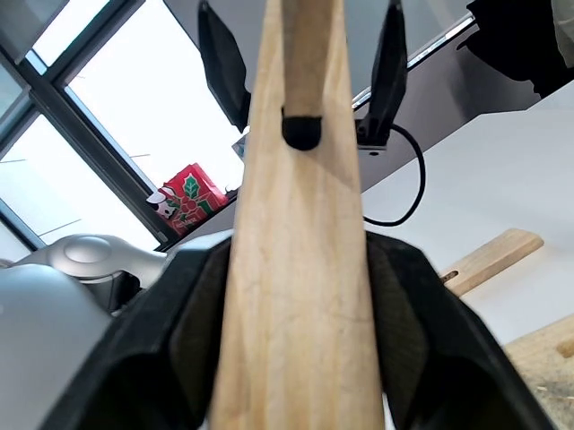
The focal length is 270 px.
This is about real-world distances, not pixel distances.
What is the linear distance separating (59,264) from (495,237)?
48.8 cm

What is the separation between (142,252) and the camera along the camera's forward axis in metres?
0.311

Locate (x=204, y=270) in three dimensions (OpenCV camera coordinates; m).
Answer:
(-0.021, 0.010, 0.066)

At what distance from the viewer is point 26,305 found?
187 mm

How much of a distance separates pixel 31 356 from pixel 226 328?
191 mm

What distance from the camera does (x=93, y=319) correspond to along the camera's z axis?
0.687 feet

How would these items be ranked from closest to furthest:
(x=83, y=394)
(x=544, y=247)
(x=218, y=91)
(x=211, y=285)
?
(x=83, y=394), (x=211, y=285), (x=218, y=91), (x=544, y=247)

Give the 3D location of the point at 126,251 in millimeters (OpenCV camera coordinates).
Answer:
(-179, 24, 296)

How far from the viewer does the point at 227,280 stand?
0.077 meters

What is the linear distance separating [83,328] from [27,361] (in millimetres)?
35

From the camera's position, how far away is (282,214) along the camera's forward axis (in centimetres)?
8.2

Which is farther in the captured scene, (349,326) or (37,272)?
(37,272)

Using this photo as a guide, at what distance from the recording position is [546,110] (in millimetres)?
595

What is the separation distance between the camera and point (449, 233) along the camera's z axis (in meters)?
0.450

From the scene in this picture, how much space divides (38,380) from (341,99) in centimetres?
23.8

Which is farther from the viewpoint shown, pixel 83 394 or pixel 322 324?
pixel 322 324

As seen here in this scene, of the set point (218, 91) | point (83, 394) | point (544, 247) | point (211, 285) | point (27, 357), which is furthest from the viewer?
point (544, 247)

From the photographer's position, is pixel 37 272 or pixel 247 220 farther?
pixel 37 272

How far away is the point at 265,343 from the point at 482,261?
364mm

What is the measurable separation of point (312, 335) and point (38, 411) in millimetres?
200

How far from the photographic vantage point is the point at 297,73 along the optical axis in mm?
68

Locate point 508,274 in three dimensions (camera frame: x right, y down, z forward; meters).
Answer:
(0.255, 0.054, 0.320)

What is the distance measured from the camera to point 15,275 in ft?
0.655
